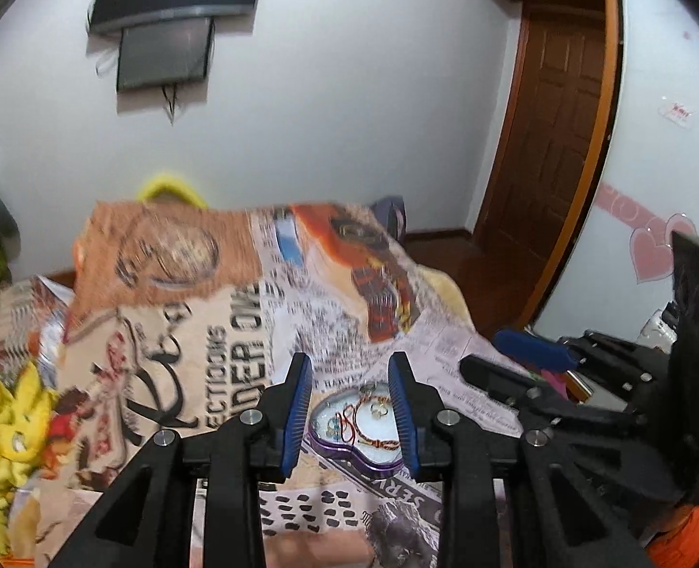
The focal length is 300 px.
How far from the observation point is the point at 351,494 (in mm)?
216

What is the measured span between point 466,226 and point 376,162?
103.8 cm

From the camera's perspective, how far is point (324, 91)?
3.841 ft

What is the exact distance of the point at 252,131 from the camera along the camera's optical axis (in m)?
1.145

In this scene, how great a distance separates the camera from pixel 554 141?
1.346 m

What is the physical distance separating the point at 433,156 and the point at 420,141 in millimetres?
156

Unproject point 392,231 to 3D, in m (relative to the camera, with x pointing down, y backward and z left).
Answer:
(-0.268, -1.478, -0.218)

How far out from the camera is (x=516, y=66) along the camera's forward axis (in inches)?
54.02

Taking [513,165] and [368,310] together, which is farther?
[513,165]

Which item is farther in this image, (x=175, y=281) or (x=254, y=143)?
(x=254, y=143)

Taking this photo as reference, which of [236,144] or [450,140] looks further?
[450,140]

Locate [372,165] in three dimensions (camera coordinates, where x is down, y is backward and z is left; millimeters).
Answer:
(-647, -1530, -124)

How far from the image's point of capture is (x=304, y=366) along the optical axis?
0.108 m

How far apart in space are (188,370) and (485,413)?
1.118ft

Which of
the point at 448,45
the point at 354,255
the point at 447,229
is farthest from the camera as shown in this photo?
the point at 447,229

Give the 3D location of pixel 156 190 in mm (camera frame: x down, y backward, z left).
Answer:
(-407, -1044, 838)

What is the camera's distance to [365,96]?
127.2 centimetres

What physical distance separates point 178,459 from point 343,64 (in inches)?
59.79

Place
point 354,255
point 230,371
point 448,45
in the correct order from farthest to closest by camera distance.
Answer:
point 448,45 > point 354,255 > point 230,371

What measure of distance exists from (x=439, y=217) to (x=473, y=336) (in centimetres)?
174.4

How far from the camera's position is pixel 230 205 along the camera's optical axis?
1295mm

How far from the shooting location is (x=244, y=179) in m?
1.255

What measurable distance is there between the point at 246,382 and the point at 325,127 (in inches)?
51.68
